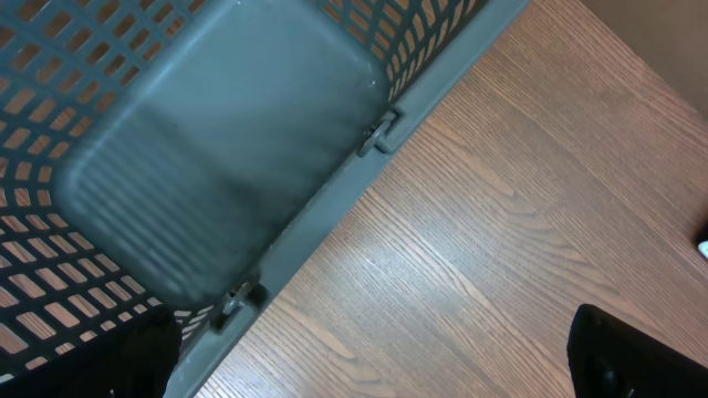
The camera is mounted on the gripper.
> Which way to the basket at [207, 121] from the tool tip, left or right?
left
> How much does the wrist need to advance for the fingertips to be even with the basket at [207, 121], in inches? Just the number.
14
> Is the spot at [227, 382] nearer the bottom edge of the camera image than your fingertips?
yes
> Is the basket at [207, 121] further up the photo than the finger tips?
yes
